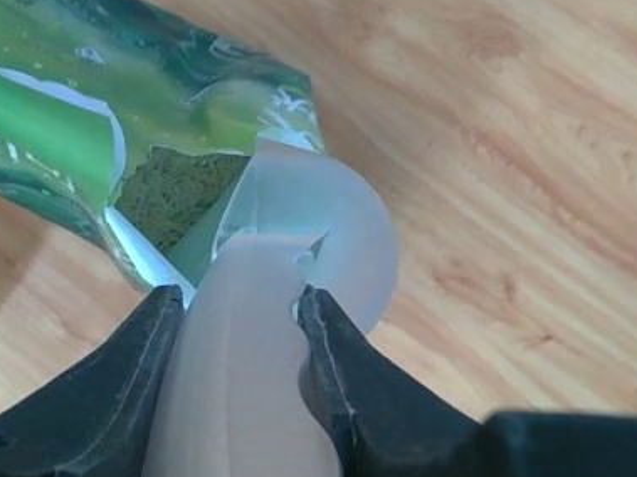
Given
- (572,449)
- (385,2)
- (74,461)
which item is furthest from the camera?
(385,2)

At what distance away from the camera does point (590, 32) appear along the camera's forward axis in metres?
0.477

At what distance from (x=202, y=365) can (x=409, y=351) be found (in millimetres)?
379

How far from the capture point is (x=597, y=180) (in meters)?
0.481

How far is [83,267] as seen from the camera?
0.460 meters

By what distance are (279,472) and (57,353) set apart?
1.353 ft

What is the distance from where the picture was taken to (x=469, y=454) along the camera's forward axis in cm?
4.1

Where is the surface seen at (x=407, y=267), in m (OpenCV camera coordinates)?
(0.055, 0.018, 0.475)

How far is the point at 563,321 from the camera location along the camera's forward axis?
48.2 centimetres

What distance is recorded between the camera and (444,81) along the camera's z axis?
0.472 m

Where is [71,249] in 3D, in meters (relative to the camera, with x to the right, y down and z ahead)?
(-0.163, 0.007, 0.460)

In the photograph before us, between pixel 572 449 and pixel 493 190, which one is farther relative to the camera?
pixel 493 190

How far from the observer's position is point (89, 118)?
17.8 centimetres

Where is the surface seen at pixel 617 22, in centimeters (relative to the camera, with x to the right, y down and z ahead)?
(18.8, -13.8, 47.8)

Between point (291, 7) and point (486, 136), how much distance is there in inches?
5.92

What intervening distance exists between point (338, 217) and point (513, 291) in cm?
32.5

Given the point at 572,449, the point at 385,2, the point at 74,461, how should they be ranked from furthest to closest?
the point at 385,2
the point at 74,461
the point at 572,449

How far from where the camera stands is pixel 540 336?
1.581 ft

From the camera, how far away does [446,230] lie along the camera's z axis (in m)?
0.476

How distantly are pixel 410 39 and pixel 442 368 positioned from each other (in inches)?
8.38

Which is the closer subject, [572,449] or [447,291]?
[572,449]

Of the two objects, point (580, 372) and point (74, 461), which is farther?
point (580, 372)
